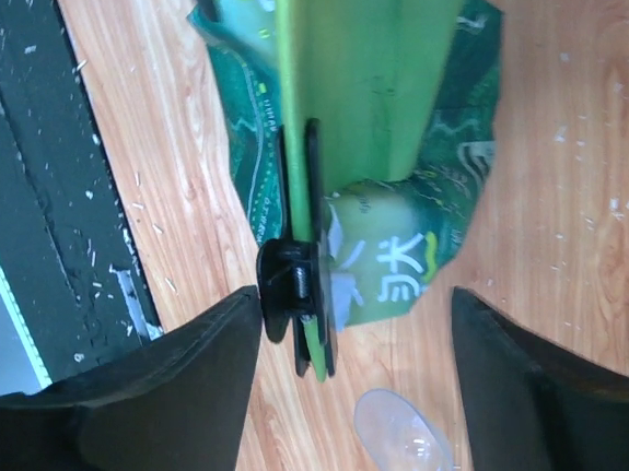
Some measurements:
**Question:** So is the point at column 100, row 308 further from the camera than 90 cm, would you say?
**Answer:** Nope.

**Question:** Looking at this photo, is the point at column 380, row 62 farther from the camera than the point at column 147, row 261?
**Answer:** Nope.

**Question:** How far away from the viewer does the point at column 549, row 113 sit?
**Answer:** The camera is 29.8 cm from the point at column 549, row 113.

